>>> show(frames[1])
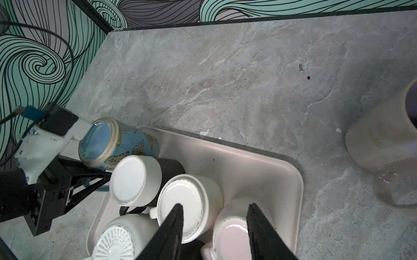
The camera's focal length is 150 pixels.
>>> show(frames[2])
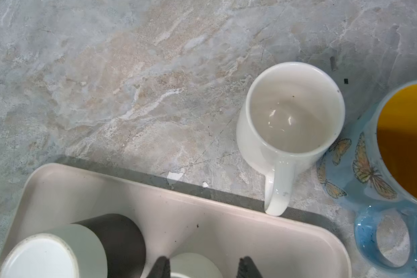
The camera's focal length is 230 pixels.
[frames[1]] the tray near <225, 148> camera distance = 29.1 cm.
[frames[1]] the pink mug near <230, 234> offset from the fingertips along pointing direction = 2.9 cm.
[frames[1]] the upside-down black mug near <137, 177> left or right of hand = Left.
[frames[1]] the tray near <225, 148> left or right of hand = Right.
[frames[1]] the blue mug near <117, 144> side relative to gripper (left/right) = Left.
